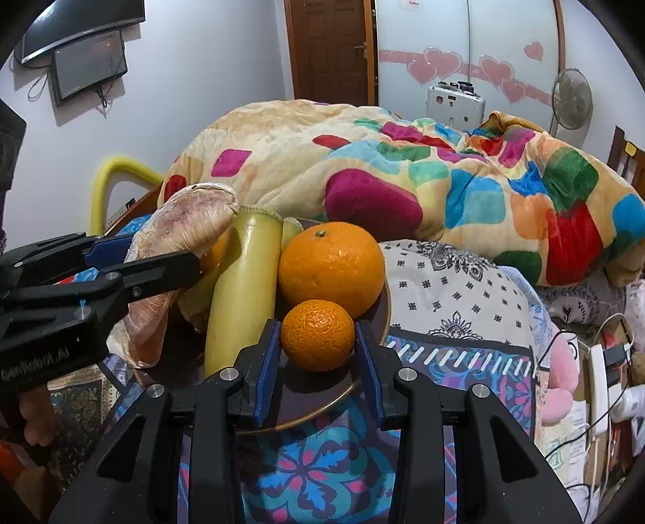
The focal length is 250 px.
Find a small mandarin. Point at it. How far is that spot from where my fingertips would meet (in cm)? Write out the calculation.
Where the fingertips would meet: pixel (317, 336), depth ≈ 12.9 cm
Small mandarin: pixel (317, 335), depth ≈ 10.6 cm
Ahead = object depth - fingertip depth = 10.6 - 12.9 = -2.3 cm
Right of the fingertips ≈ 0.0 cm
Down from the fingertips ≈ -0.7 cm
Straight-line distance = √(ahead² + right² + down²) = √((-2.3)² + 0.0² + (-0.7)²) = 2.4 cm
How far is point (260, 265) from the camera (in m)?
0.134
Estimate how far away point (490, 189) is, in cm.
35.8
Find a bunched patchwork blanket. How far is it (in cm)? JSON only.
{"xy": [444, 181], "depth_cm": 36.7}
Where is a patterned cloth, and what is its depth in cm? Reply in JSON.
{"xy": [323, 464], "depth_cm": 10.2}
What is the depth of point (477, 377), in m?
0.122
